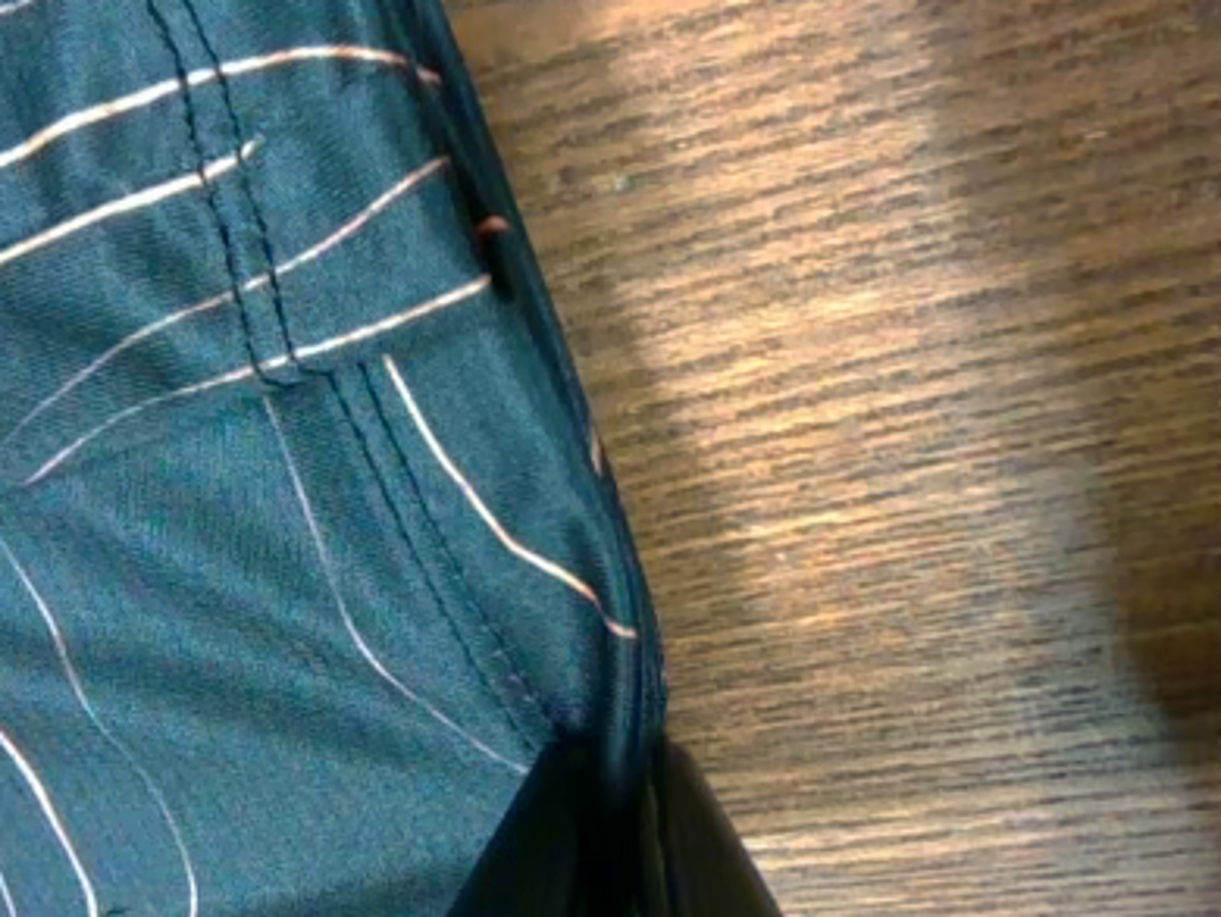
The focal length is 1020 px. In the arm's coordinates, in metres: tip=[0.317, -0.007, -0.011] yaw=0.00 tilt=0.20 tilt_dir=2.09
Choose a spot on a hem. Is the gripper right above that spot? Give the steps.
Hem: at (521, 611)
Spot straight below the gripper: (609, 767)
Offset right in the image ≈ -0.009 m
Offset up in the image ≈ 0.016 m
Image right, in the arm's axes = (cos(yaw), sin(yaw)) = (cos(0.00), sin(0.00)) = (1.000, 0.000)
Image up, in the arm's axes = (-sin(yaw), cos(yaw)) = (0.000, 1.000)
Move = offset right * image right + offset up * image up = -0.009 * (1.000, 0.000) + 0.016 * (0.000, 1.000) = (-0.009, 0.016) m
Target = tip + move = (0.317, -0.007) + (-0.009, 0.016) = (0.308, 0.009) m
Distance to move = sqrt((-0.009)^2 + 0.016^2) = 0.018 m
Lined up (within 0.02 m)? 0.018 < 0.02, so yes
